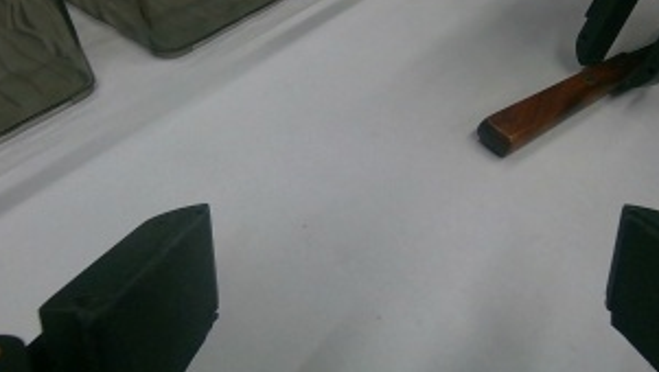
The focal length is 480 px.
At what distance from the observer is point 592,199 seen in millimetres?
166

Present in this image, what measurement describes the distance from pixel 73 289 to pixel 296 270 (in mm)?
83

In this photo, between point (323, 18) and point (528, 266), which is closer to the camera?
point (528, 266)

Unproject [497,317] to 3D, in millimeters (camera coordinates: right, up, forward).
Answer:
(50, -39, 135)

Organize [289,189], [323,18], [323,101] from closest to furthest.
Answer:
1. [289,189]
2. [323,101]
3. [323,18]

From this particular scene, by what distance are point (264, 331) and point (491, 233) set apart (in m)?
0.080

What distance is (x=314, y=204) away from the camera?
162 millimetres

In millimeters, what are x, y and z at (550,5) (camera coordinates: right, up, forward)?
(124, 102, 259)

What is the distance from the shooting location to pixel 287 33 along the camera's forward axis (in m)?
0.231

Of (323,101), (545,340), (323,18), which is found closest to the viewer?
(545,340)

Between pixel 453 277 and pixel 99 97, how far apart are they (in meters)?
0.153

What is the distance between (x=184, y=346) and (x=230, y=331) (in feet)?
0.172

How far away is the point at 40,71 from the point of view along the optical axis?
0.180 m

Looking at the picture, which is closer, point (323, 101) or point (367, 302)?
point (367, 302)

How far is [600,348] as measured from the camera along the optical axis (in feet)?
0.423

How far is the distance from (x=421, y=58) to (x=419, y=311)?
0.129m

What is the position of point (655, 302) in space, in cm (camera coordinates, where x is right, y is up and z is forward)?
(5.3, -1.9, 7.2)

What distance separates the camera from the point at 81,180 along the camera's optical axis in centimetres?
16.8

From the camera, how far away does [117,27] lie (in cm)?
22.2

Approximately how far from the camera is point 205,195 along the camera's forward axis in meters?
0.165

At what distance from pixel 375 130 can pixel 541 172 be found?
0.066m

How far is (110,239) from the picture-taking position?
0.151 metres

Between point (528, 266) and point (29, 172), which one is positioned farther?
point (29, 172)
